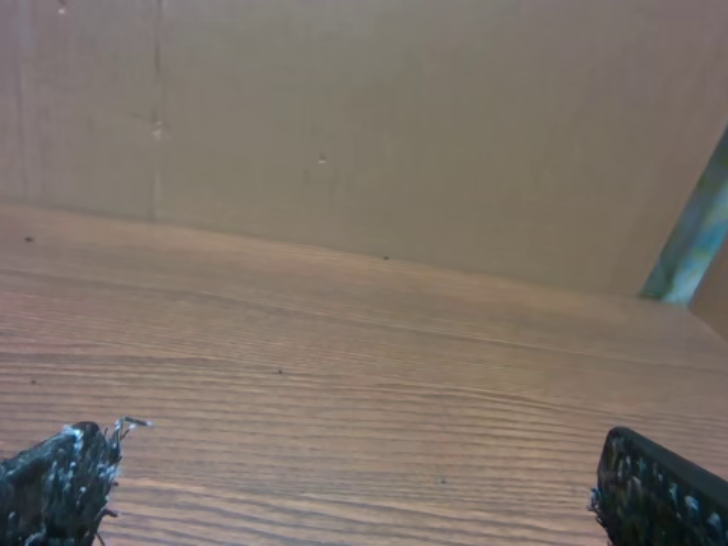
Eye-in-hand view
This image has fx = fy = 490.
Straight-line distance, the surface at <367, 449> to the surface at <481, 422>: 10.4 cm.
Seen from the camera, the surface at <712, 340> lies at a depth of 61.9 cm.
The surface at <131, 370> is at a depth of 36.7 cm.
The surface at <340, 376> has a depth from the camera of 41.0 cm.
